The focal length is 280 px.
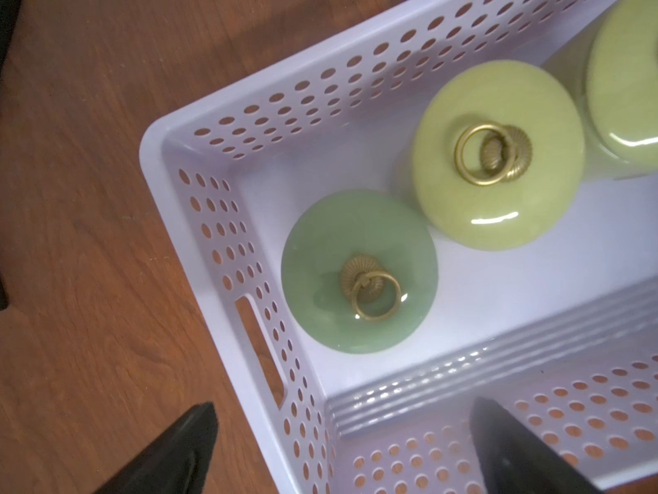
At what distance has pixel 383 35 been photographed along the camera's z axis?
141 millimetres

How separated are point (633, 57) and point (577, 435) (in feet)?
0.65

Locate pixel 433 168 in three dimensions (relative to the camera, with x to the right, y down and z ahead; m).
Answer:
(0.050, -0.035, 0.129)

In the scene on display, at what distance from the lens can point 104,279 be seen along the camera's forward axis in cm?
25.2

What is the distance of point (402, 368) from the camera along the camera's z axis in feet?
0.75

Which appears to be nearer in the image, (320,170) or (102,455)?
(320,170)

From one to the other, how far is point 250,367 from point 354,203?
10.4 centimetres

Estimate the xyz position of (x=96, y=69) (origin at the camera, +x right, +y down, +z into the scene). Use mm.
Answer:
(-183, -132, 235)

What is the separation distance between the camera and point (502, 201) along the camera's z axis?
0.13 metres

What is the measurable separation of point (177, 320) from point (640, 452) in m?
0.33

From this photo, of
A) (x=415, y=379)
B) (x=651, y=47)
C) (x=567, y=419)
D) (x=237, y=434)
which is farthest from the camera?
(x=237, y=434)

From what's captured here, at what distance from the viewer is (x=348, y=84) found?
172 millimetres

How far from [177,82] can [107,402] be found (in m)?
0.27

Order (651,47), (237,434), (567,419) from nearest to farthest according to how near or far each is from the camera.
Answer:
(651,47)
(567,419)
(237,434)

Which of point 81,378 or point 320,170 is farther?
point 81,378

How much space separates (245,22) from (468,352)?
0.987 ft

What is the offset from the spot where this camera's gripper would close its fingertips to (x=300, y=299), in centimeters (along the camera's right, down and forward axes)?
(-2.1, -2.7, 4.8)

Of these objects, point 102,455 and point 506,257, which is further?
point 102,455

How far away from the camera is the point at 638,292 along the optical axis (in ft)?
0.66

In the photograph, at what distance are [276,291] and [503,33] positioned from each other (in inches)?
9.23

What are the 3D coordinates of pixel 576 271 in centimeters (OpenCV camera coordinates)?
(19.7, 1.8, 20.5)

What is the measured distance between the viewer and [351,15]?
0.679ft

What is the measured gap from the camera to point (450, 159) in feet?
0.41

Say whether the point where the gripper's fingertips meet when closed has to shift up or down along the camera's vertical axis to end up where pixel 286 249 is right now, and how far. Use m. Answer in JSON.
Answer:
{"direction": "up", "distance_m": 0.051}

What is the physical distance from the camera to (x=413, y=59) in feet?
0.56

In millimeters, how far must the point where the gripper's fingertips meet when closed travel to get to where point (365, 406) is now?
163

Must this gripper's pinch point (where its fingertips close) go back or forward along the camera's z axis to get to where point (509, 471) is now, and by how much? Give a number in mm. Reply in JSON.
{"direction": "back", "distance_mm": 24}
